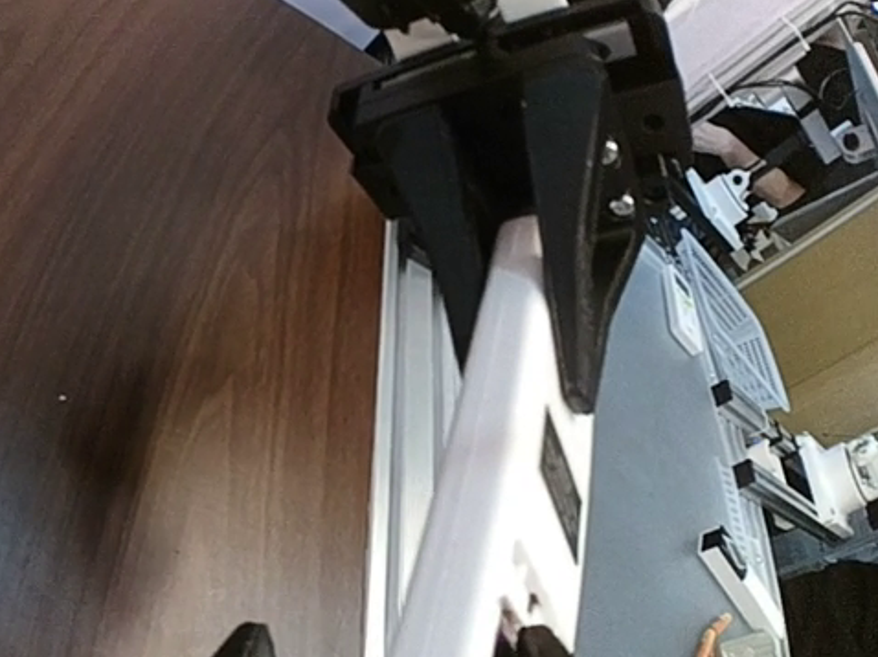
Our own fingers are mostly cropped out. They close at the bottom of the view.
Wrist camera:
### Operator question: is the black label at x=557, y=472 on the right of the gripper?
yes

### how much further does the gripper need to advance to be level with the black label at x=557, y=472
approximately 1.1in

